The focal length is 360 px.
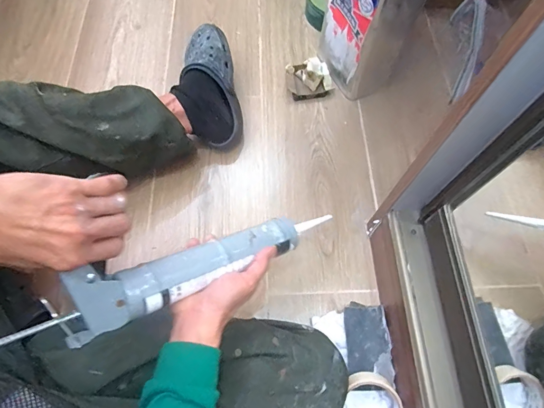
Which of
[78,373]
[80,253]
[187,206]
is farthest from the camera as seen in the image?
[187,206]

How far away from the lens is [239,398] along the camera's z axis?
1.296 feet

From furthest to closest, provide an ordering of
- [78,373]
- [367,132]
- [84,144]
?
[367,132], [84,144], [78,373]

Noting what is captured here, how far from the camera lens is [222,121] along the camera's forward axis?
637 mm

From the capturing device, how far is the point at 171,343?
1.261ft

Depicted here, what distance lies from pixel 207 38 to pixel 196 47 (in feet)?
0.091

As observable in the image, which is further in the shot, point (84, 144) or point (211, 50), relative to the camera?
point (211, 50)

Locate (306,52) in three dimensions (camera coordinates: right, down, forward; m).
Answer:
(0.078, -0.339, 0.800)

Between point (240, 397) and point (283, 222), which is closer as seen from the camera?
point (240, 397)

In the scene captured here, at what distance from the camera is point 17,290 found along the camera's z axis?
16.12 inches

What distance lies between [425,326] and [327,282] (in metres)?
0.163

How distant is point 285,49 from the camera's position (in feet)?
2.624

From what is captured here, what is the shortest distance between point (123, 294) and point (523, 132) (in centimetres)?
41.4

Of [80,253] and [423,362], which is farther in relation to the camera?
[423,362]

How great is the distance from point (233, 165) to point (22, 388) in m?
0.443

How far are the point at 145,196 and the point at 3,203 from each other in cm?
36.7

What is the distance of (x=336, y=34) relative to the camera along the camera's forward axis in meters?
0.690

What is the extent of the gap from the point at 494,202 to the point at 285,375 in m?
0.496

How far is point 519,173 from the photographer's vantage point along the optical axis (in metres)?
0.678

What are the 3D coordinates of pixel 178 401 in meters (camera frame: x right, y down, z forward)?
(-0.092, 0.193, 0.349)

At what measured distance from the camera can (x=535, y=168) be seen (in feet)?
2.259

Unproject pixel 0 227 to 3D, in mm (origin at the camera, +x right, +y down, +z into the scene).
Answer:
(-206, 18, 270)

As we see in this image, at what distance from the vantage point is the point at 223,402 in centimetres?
39.3
